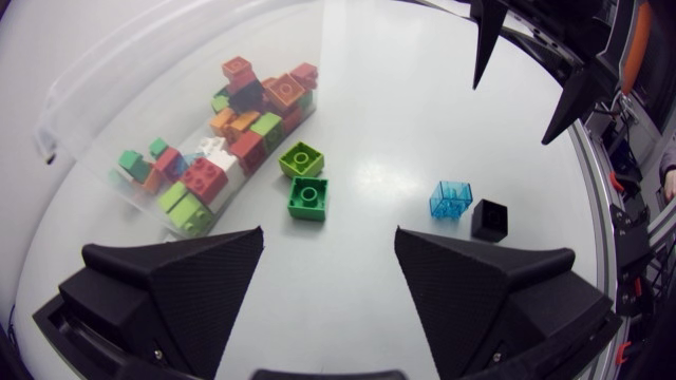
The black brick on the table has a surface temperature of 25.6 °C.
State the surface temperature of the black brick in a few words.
25.6 °C
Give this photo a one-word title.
Bricks
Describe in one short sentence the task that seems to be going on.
A robot gripper seems to be sorting or picking up toy building bricks on a table.
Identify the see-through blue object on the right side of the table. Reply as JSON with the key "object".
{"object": "toy building brick"}
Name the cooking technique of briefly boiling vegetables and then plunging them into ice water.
Blanching
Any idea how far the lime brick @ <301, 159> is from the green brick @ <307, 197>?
1.7 inches.
